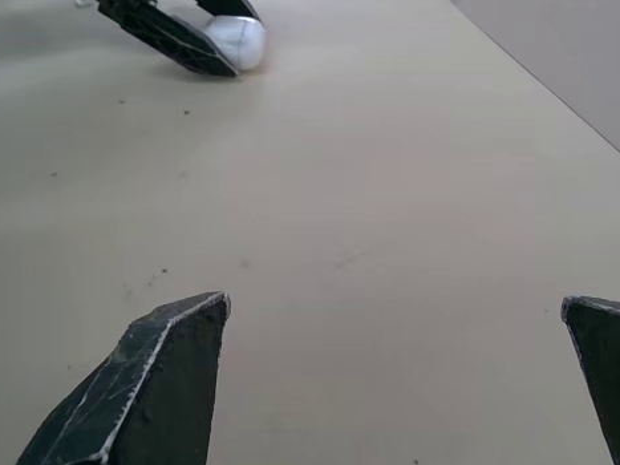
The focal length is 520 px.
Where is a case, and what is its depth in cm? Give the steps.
Position in the image: (242, 37)
Edge pixels: (222, 16), (260, 61)
Span in the image = sqrt((260 - 222)^2 + (61 - 16)^2) = 59 px
Real span ≈ 4.3 cm
Distance from the camera = focal length * real span / span in the image = 520 * 4.3 / 59 = 37.9 cm
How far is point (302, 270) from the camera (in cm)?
25.3
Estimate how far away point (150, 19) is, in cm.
32.8
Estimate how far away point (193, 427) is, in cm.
8.0
